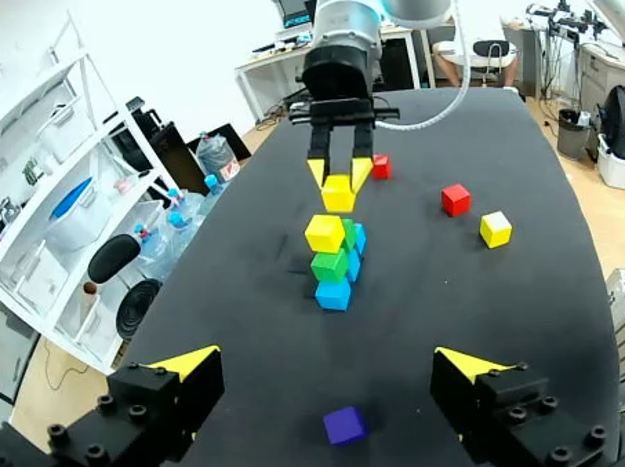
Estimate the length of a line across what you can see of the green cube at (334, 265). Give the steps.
Real size ~ 4.0 cm
Opposite edges: (312, 265), (348, 265)
Size in pixels = 348 - 312 = 36 px
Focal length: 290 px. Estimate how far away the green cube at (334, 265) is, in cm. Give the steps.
Distance from the camera = focal length * real size / size in pixels = 290 * 4.0 / 36 = 32.2 cm
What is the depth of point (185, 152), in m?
1.808
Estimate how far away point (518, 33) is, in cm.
171.1
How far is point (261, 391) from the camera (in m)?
0.294
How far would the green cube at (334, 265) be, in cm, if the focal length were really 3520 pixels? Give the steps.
Distance from the camera = focal length * real size / size in pixels = 3520 * 4.0 / 36 = 391.1 cm
